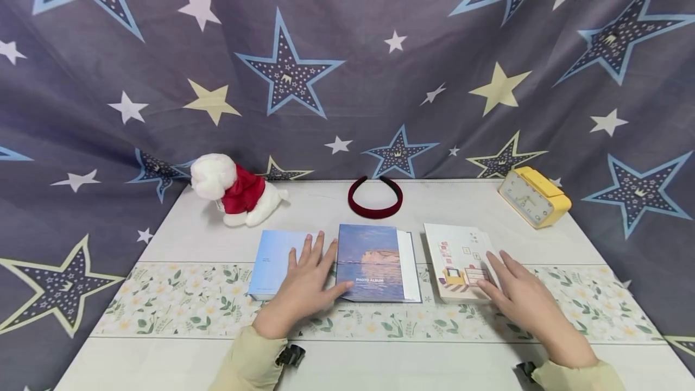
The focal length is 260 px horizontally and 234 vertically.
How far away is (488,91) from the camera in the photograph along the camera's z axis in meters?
0.549

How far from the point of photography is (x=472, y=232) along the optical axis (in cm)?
58.3

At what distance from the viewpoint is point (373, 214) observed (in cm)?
64.4

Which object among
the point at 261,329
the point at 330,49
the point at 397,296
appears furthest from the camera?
the point at 397,296

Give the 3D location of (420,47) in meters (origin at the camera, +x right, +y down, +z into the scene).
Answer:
(0.108, -0.268, 0.426)

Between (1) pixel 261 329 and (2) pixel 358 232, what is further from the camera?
(2) pixel 358 232

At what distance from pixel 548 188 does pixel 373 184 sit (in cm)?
39.6

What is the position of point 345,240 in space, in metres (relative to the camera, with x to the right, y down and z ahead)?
(-0.019, 0.107, 0.558)

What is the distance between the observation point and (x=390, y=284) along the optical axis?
496mm

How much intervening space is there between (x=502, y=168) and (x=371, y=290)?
1.679 ft

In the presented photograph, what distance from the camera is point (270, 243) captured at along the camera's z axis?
54.4 centimetres

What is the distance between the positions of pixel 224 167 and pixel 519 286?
589 millimetres

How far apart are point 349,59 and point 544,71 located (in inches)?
13.88

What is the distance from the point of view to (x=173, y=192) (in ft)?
2.282

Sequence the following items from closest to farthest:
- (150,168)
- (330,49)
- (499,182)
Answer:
(330,49)
(150,168)
(499,182)

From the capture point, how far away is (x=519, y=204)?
650 mm

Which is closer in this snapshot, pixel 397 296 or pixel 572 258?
pixel 397 296

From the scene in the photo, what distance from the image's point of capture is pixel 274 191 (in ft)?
2.111

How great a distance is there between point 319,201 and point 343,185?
0.098 metres

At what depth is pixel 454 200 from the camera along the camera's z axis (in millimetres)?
686

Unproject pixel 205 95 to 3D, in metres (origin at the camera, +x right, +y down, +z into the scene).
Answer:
(-0.308, -0.230, 0.543)

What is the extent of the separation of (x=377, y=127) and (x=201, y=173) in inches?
15.14

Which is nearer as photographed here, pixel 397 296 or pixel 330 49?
pixel 330 49
